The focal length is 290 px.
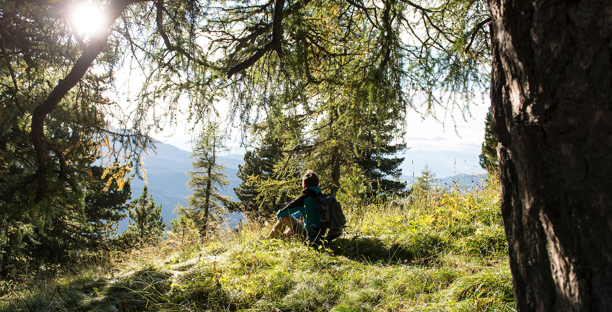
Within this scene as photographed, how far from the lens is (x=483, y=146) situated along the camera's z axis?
15.8 m

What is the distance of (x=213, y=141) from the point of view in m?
3.40

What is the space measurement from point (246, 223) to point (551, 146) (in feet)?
16.6

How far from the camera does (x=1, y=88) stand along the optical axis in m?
5.10

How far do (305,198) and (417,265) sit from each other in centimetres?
167

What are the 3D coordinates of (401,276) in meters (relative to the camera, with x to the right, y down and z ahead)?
(0.88, 1.12, 2.64)

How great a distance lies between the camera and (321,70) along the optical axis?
15.0 ft

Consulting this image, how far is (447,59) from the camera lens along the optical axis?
372 centimetres

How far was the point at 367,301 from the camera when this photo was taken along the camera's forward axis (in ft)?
7.86

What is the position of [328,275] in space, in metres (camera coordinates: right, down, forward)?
(0.23, 1.21, 2.87)

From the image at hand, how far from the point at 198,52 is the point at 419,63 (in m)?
2.85

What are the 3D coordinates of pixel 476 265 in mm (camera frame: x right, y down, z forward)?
(1572, 1014, 2633)

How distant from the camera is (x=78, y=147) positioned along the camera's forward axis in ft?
12.9

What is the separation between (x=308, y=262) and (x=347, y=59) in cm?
304

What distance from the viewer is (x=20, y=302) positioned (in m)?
3.03

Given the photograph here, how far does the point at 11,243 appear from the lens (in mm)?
4195

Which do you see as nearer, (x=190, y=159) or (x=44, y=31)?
(x=44, y=31)

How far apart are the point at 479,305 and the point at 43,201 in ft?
14.9

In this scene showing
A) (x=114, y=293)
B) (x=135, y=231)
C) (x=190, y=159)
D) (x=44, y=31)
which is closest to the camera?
(x=114, y=293)

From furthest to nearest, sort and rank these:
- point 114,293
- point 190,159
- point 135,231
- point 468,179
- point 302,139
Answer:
point 190,159
point 135,231
point 302,139
point 468,179
point 114,293

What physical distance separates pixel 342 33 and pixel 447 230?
3.23m

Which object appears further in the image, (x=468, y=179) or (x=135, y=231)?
(x=135, y=231)

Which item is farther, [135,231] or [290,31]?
[135,231]
